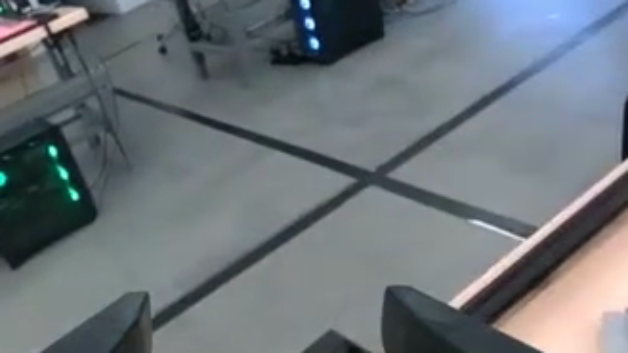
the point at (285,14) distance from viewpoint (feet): 12
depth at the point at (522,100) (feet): 9
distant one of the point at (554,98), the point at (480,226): point at (554,98)
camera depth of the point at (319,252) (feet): 7
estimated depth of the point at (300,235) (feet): 7
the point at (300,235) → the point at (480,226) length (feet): 2
